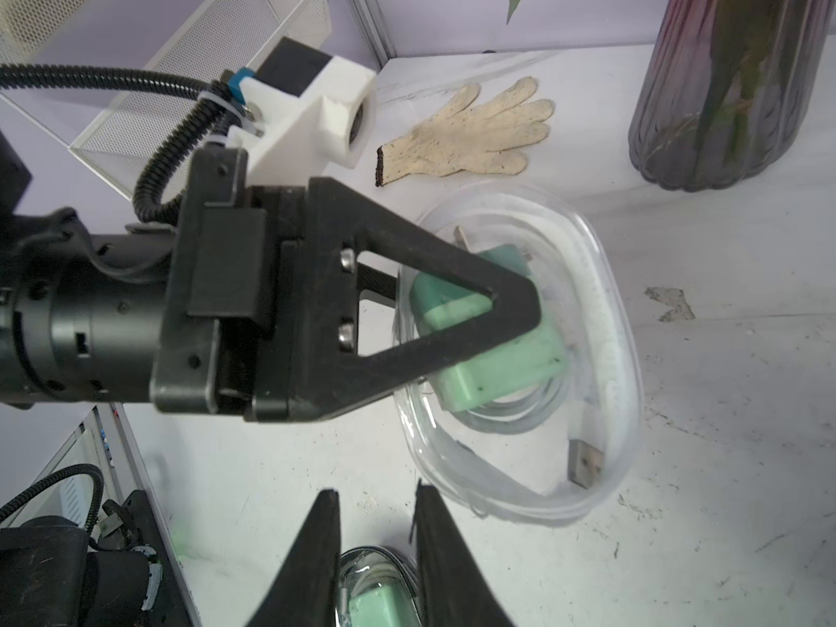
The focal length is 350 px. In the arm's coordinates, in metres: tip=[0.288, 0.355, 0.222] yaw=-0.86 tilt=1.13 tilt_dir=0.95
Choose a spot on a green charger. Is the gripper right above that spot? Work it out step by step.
Green charger: at (501, 379)
Where the gripper would land: (503, 546)
Offset right in the picture ≈ 0.036 m
Offset up in the picture ≈ 0.035 m
Picture right, in the arm's axes = (cos(yaw), sin(yaw)) = (cos(-0.86), sin(-0.86)) = (0.652, -0.758)
Picture up, in the arm's axes = (-sin(yaw), cos(yaw)) = (0.758, 0.652)
Move = offset right * picture right + offset up * picture up = 0.036 * (0.652, -0.758) + 0.035 * (0.758, 0.652) = (0.050, -0.004) m
Goal = tip + move = (0.288, 0.355) + (0.050, -0.004) = (0.338, 0.351) m
Length of the move = sqrt(0.050^2 + (-0.004)^2) = 0.050 m
Lined up (within 0.02 m)? 0.050 >= 0.02, so no
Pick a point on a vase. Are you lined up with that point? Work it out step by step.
Vase: at (724, 108)
Where the gripper would land: (503, 546)
Offset right in the picture ≈ 0.208 m
Offset up in the picture ≈ 0.235 m
Picture right, in the arm's axes = (cos(yaw), sin(yaw)) = (cos(-0.86), sin(-0.86)) = (0.652, -0.758)
Picture up, in the arm's axes = (-sin(yaw), cos(yaw)) = (0.758, 0.652)
Move = offset right * picture right + offset up * picture up = 0.208 * (0.652, -0.758) + 0.235 * (0.758, 0.652) = (0.314, -0.004) m
Goal = tip + move = (0.288, 0.355) + (0.314, -0.004) = (0.602, 0.351) m
Length of the move = sqrt(0.314^2 + (-0.004)^2) = 0.314 m
Lined up (within 0.02 m)? 0.314 >= 0.02, so no
